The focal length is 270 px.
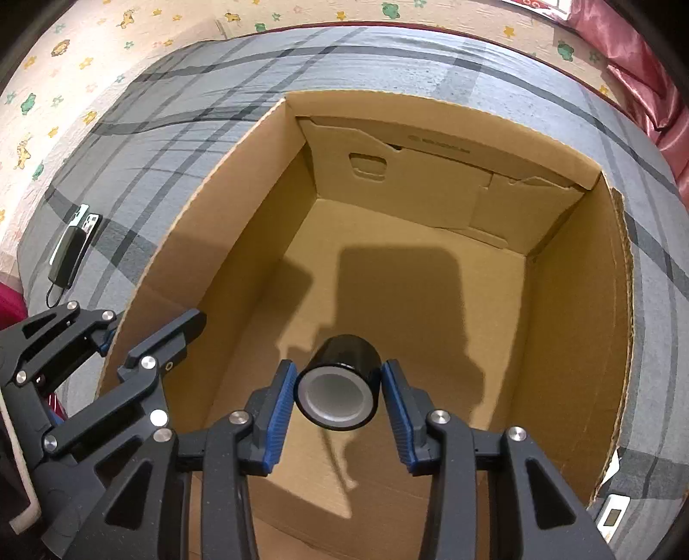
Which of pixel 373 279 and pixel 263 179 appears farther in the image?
pixel 373 279

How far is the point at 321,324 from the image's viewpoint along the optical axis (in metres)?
0.196

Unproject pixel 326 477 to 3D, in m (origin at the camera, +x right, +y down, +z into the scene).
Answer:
(-0.010, 0.124, 0.155)

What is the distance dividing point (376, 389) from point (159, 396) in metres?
0.095

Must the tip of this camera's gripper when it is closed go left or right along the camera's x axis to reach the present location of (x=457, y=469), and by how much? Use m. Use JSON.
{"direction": "right", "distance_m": 0.030}

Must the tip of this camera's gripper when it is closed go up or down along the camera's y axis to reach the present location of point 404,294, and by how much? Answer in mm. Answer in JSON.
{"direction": "up", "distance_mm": 40}

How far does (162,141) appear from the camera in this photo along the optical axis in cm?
36.2

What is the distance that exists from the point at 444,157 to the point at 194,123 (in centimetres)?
47.2

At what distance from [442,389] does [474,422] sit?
3.6 cm

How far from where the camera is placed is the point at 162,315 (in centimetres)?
11.8

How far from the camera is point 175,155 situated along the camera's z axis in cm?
32.7

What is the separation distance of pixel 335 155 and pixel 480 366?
0.628 ft

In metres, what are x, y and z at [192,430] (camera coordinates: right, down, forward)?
(-0.117, 0.103, 0.167)

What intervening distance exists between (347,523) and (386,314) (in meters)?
0.160

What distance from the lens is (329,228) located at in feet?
0.739

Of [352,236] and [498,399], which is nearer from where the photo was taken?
[498,399]

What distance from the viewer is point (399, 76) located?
320mm

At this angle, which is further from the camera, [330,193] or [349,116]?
[330,193]

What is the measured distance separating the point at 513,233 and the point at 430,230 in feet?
0.235

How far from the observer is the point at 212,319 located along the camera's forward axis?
0.521ft

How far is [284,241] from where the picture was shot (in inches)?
8.46

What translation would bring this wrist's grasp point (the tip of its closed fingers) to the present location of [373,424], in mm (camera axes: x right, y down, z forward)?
(21, 48, 36)

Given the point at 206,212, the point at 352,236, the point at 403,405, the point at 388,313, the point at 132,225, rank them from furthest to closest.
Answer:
the point at 132,225 → the point at 352,236 → the point at 388,313 → the point at 206,212 → the point at 403,405

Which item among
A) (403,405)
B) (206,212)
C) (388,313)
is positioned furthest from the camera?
(388,313)

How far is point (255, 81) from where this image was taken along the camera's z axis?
39.2cm

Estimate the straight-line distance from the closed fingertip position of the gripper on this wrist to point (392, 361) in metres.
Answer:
0.028

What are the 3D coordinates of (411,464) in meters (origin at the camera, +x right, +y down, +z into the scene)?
(0.021, 0.049, 0.065)
